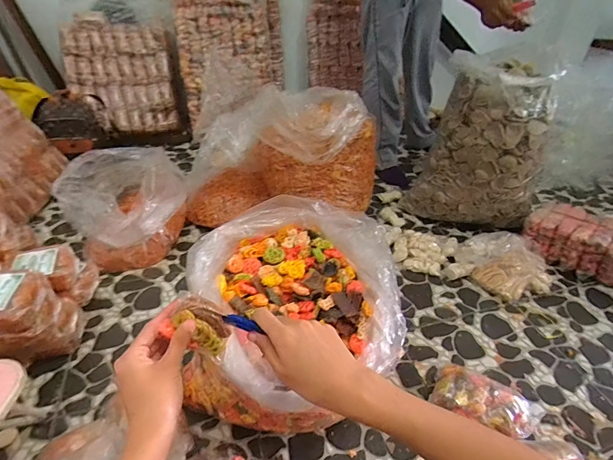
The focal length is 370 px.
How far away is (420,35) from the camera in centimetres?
138.3

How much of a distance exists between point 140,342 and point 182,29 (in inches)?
59.29

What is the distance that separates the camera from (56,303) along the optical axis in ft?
2.75

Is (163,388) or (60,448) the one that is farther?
(60,448)

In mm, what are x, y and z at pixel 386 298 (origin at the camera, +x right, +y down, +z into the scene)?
(123, 105, 553)

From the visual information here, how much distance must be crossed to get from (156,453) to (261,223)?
1.477 feet

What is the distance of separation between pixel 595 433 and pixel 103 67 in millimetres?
1984

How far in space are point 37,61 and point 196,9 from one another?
0.79 metres

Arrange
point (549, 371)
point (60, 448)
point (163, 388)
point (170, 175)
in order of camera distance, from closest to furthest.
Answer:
1. point (163, 388)
2. point (60, 448)
3. point (549, 371)
4. point (170, 175)

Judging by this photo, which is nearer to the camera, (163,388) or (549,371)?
(163,388)

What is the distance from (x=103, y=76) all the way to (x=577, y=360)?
1917 millimetres

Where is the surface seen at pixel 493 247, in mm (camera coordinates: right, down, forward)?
(577, 54, 1112)

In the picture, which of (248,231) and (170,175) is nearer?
(248,231)

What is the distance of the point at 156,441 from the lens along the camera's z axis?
30.5 centimetres

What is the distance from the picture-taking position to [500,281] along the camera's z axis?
3.393ft

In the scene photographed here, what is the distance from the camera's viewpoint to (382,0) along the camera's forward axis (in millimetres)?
1245

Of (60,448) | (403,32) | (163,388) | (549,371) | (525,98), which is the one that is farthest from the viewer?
(403,32)

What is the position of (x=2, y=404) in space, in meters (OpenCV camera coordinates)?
(-0.450, 0.259, 0.562)

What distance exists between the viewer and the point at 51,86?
1.74 meters

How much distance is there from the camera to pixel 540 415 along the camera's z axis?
30.05 inches

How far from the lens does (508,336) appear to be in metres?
0.92

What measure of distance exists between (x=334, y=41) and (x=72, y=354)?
1.58m

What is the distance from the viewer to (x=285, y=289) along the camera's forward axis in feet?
2.10
